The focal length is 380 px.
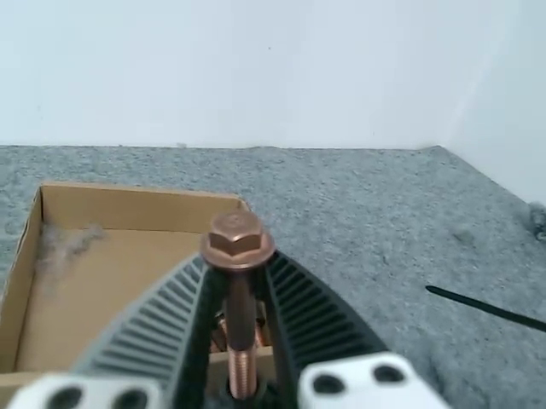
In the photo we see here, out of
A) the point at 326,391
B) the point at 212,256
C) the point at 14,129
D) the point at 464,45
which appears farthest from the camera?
the point at 464,45

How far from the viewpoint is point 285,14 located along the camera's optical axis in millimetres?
454

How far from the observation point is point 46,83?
0.392 meters

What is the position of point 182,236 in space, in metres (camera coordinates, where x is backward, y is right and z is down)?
(-0.354, -0.083, 0.027)

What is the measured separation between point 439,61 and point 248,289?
61.0 cm

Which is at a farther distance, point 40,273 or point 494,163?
point 494,163

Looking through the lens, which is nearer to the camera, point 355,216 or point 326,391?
point 326,391

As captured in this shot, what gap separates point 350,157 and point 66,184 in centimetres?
41.5

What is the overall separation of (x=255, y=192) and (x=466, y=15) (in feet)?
1.381

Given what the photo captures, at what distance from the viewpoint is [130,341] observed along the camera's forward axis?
0.277 ft

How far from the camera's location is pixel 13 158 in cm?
40.1

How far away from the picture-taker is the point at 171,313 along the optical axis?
9.2 centimetres

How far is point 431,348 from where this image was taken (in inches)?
13.10

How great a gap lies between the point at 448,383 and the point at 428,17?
0.478 m

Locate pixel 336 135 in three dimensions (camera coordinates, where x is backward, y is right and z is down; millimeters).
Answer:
(-605, 101, -114)

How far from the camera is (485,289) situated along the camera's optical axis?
419 millimetres

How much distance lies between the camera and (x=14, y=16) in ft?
1.137

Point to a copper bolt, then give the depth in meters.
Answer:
(237, 247), 0.112 meters
